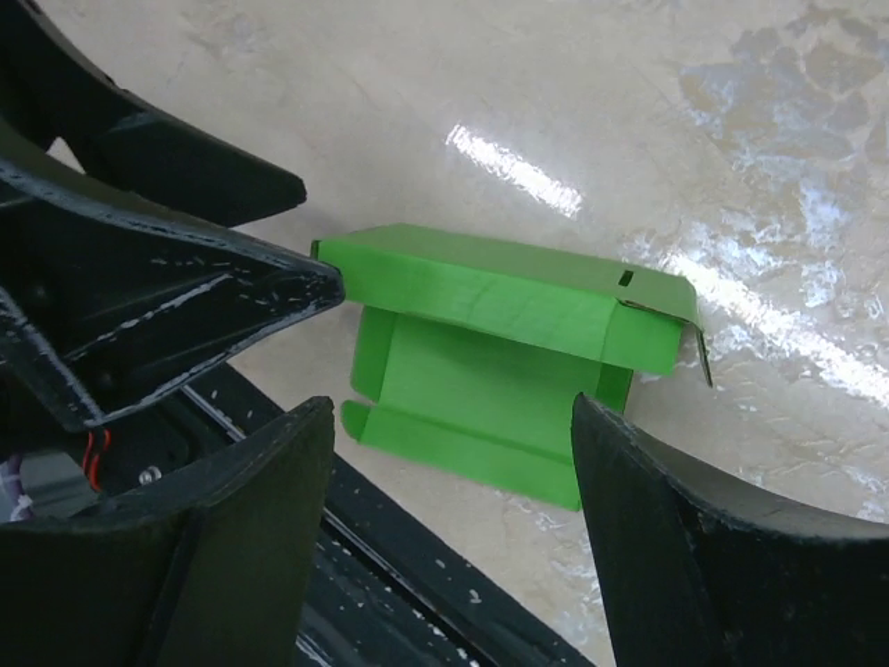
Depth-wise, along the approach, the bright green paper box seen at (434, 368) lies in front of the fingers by 4 in.
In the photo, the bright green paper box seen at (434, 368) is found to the left of the gripper.
